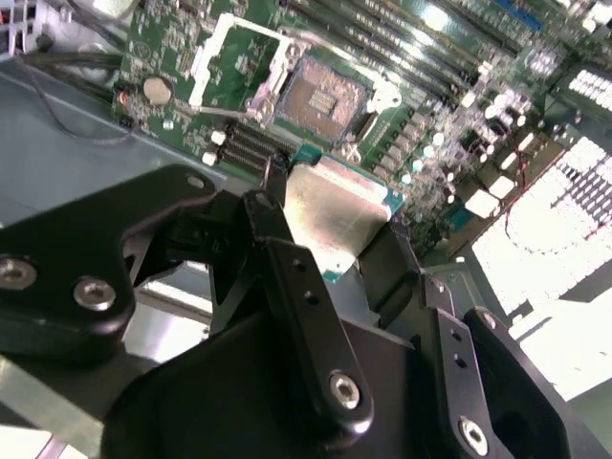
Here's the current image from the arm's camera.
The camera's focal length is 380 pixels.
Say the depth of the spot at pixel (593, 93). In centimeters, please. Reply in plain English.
The spot at pixel (593, 93) has a depth from the camera of 24.2 cm.
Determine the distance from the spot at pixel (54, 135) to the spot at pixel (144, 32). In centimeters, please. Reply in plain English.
The real-world distance between the spot at pixel (54, 135) and the spot at pixel (144, 32) is approximately 9.4 cm.
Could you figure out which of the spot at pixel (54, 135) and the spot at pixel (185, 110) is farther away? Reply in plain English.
Ranking the spot at pixel (54, 135) and the spot at pixel (185, 110) by depth, the farther comes out as the spot at pixel (185, 110).
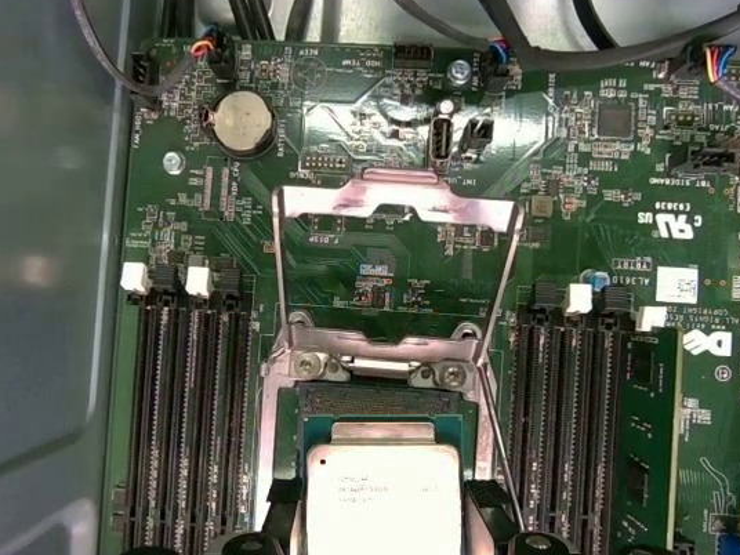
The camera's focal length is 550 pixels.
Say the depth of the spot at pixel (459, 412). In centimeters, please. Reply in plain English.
The spot at pixel (459, 412) has a depth from the camera of 17.6 cm.
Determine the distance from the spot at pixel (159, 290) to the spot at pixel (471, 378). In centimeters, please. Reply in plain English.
The real-world distance between the spot at pixel (159, 290) and the spot at pixel (471, 378) is approximately 10.3 cm.
